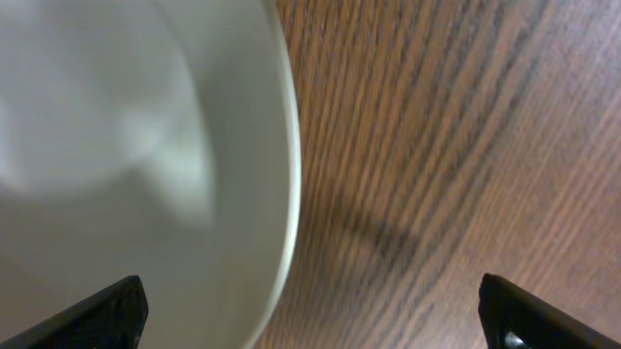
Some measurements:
Prompt: From where this photo was taken, how far away is the point at (159,52) (millimetres)?
Response: 108

Prompt: How far from the camera would you say the point at (603,254) is (millimetres)?
Response: 111

Prompt: I'd like to know the distance between the point at (504,104) and the point at (197,41). [millimetres]
Response: 96

Prompt: The point at (556,94) is how far from the camera (millimetres)?
Response: 94

Prompt: If I'm looking through this camera, how far away is the point at (504,104) (millimetres)?
Response: 98

Prompt: does the point at (197,41) sit further than 66 mm away from the lens
Response: Yes

Prompt: Has the point at (433,202) got more than 200 mm of space between it and the camera?
Response: No

Prompt: distance from camera to the point at (46,11) (millimetres)?
Response: 108

